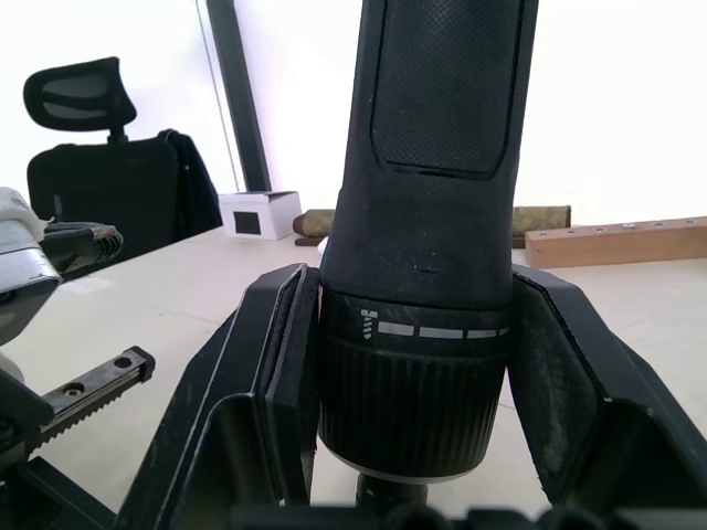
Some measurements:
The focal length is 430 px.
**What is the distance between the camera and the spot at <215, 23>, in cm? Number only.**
97.9

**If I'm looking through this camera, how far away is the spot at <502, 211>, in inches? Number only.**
3.1

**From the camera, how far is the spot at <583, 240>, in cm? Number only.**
44.4

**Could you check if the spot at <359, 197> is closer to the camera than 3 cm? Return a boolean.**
false

